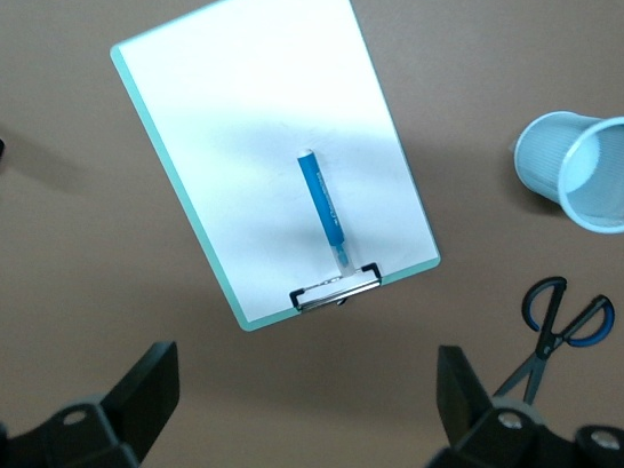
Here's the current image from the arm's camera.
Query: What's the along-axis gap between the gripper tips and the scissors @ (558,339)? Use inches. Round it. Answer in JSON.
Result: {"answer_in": 11}
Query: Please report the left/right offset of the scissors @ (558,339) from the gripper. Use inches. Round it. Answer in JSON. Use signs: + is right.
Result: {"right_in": 10}
